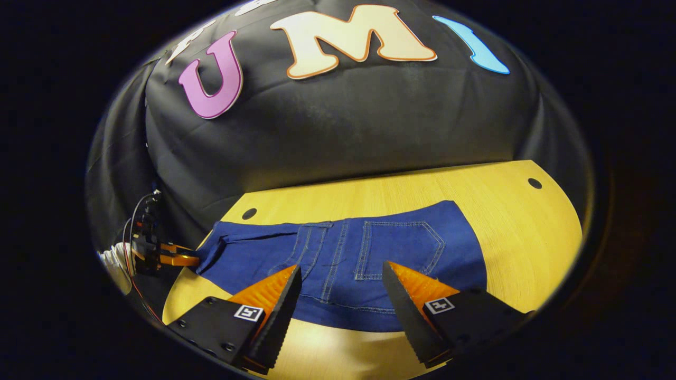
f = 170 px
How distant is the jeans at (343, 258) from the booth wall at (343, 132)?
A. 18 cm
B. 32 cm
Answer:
B. 32 cm
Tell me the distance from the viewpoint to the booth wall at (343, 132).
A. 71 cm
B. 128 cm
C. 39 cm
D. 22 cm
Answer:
C. 39 cm
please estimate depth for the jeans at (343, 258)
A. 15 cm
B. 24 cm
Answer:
B. 24 cm
